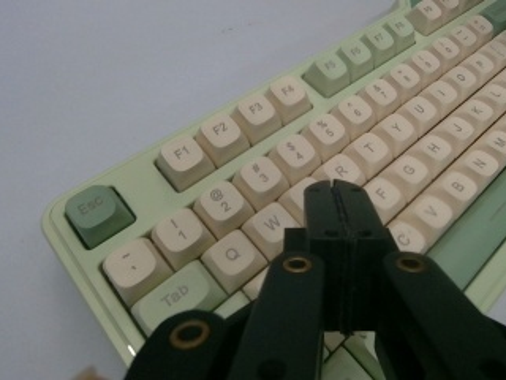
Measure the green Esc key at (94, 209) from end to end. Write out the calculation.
True span ~ 1.9 cm
Endpoints: (82, 190), (112, 235)
Apparent span = sqrt((112 - 82)**2 + (235 - 190)**2) = 54 px
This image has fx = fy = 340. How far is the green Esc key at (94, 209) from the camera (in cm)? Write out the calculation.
Depth = focal length * true span / apparent span = 340 * 1.9 / 54 = 12.0 cm
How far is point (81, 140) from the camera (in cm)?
18.8
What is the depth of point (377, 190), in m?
0.14
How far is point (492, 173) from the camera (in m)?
0.15
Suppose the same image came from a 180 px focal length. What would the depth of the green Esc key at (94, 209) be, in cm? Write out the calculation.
Depth = focal length * true span / apparent span = 180 * 1.9 / 54 = 6.3 cm
